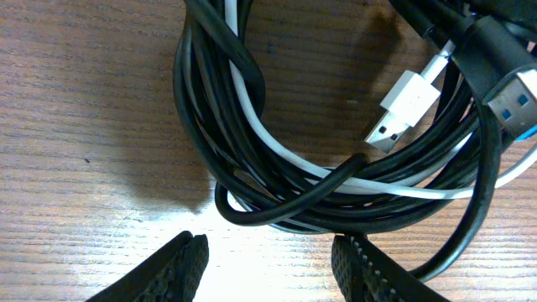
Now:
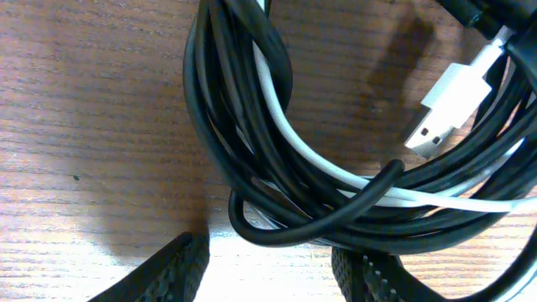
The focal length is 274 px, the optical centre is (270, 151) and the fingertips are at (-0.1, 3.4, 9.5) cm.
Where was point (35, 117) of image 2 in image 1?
[51, 109]
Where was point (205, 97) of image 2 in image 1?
[191, 99]
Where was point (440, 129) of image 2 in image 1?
[397, 127]
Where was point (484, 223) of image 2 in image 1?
[431, 208]
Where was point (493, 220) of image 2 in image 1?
[439, 205]
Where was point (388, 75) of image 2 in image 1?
[361, 69]
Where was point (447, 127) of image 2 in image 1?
[403, 125]
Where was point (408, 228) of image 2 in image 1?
[368, 212]
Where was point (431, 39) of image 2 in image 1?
[401, 37]
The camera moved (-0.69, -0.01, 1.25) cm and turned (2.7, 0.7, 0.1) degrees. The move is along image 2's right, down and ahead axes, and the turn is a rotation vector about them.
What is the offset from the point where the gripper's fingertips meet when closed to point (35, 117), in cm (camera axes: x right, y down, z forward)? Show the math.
Match in image 1: (51, 109)
Lens distortion: small
Without the rotation = (51, 109) rotated by (-2.7, -0.7, -0.1) degrees = (47, 122)
Parallax in x = 47 − 35 = 12 px
Pixels from centre = 47 − 270 = -223 px
Depth = (focal length × move right − pixels from centre × move ahead) ÷ parallax = (274 × (-0.69) − (-223) × 1.25) ÷ 12 = (-189.06 − (-278.75)) ÷ 12 = 89.69 ÷ 12 = 7.5 cm
Right of the camera = (x − centre x) × depth ÷ focal length = (35 − 270) × 7.5 ÷ 274 = -6.4 cm
Down from the camera = (y − centre y) × depth ÷ focal length = (117 − 151) × 7.5 ÷ 274 = -0.9 cm
From the fingertips = (right, down, depth) − fingertips = (-6.4, -0.9, 7.5) − (-0.1, 3.4, 9.5) = (-6.3, -4.3, -2.0) cm
Is that point where the fingertips would close? no
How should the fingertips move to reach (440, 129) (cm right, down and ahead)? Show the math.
Match in image 1: (397, 127)
Lens distortion: small
Without the rotation = (397, 127) rotated by (-2.7, -0.7, -0.1) degrees = (393, 140)
Parallax in x = 393 − 440 = -47 px
Pixels from centre = 393 − 270 = 123 px
Depth = (focal length × move right − pixels from centre × move ahead) ÷ parallax = (274 × (-0.69) − 123 × 1.25) ÷ (-47) = (-189.06 − 153.75) ÷ (-47) = -342.81 ÷ (-47) = 7.3 cm
Right of the camera = (x − centre x) × depth ÷ focal length = (440 − 270) × 7.3 ÷ 274 = 4.5 cm
Down from the camera = (y − centre y) × depth ÷ focal length = (129 − 151) × 7.3 ÷ 274 = -0.6 cm
From the fingertips = (right, down, depth) − fingertips = (4.5, -0.6, 7.3) − (-0.1, 3.4, 9.5) = (4.6, -4.0, -2.2) cm
Is that point where the fingertips would close? no
